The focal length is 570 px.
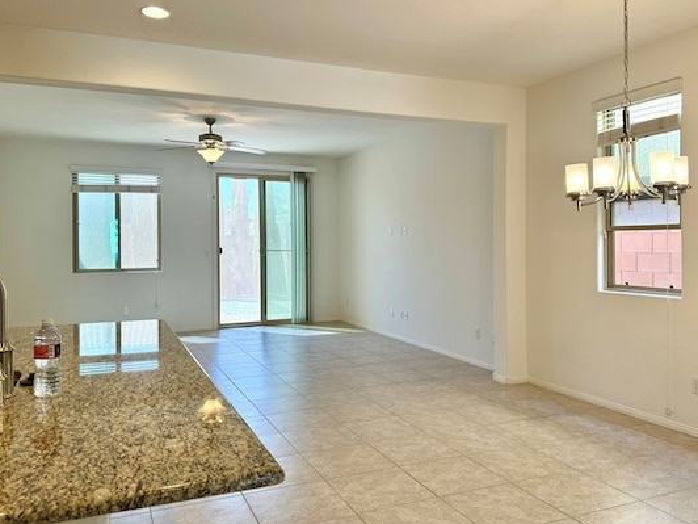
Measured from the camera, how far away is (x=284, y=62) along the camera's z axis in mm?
4096

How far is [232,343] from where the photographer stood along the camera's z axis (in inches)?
283

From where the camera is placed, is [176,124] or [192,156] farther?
[192,156]

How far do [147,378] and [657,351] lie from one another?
3.46m

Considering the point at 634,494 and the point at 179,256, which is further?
the point at 179,256

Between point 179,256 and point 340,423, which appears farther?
point 179,256

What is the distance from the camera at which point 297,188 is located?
8.76 metres

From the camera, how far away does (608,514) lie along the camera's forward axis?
2655mm

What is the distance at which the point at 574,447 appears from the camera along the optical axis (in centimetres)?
350

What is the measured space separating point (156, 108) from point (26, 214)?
9.87 ft

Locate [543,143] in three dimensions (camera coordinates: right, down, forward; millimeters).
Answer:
(1662, -1007, 4773)

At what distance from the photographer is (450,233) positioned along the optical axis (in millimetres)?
6242

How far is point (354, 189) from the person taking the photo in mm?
8513

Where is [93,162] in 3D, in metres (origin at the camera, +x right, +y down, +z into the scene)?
(-3.40, -1.33, 7.62)

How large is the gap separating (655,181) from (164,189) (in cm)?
663

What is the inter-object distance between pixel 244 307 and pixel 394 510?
20.3ft

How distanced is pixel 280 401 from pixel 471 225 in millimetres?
2689

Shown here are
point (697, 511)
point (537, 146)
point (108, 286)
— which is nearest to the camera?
point (697, 511)

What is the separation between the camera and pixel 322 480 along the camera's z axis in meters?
3.08

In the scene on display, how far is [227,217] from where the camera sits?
845 centimetres

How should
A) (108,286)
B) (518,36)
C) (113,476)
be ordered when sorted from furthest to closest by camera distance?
(108,286) > (518,36) > (113,476)

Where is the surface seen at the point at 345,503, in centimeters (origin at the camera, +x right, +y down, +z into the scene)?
(-1, 118, 281)

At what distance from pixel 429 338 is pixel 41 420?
563 centimetres
